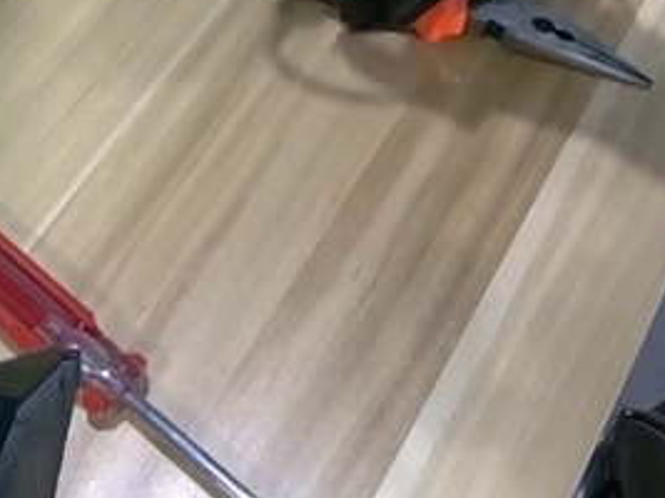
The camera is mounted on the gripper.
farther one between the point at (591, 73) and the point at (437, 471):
The point at (591, 73).
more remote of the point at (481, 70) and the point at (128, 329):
The point at (481, 70).
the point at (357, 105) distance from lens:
35.5 cm.
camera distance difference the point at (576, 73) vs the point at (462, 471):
7.2 cm.
